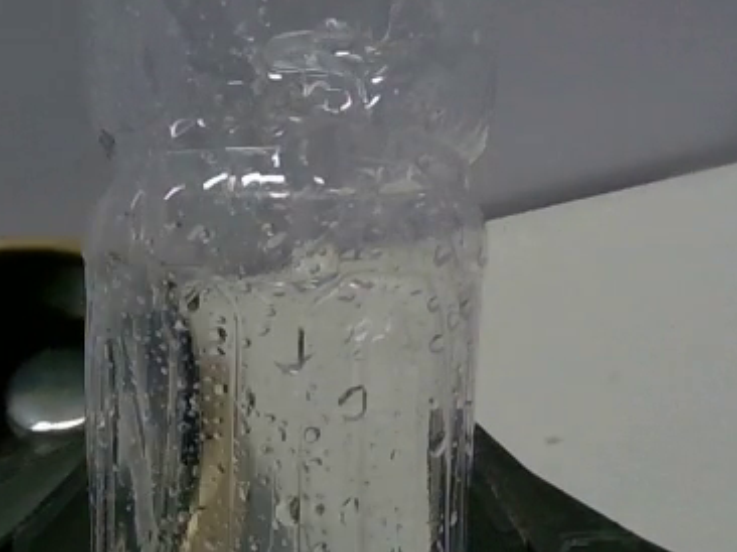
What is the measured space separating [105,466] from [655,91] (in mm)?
631

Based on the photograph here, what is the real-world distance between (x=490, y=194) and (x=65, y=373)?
1.368 ft

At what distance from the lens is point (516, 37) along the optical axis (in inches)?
22.83

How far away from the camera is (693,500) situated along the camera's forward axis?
0.533 m

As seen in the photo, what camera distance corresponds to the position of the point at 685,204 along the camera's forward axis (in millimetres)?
704

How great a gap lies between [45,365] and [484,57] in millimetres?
372

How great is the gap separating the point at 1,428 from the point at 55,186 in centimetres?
21.2

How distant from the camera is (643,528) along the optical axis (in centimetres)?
52.2

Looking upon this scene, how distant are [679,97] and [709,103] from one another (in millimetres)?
33

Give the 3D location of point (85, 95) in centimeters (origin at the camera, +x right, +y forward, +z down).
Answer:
(-18.8, 52.2, -11.9)

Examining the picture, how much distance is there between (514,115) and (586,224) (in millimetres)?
125

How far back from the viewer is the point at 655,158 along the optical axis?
0.715 metres

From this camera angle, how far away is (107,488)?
109 mm

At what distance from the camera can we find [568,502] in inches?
3.71

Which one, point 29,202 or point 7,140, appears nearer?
point 7,140

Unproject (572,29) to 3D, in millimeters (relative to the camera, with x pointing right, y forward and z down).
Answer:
(146, 589, -176)

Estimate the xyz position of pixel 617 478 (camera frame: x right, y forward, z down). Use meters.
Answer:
(0.171, 0.546, 0.140)

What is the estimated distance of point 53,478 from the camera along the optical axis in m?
0.101

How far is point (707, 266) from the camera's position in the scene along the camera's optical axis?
66.0 cm
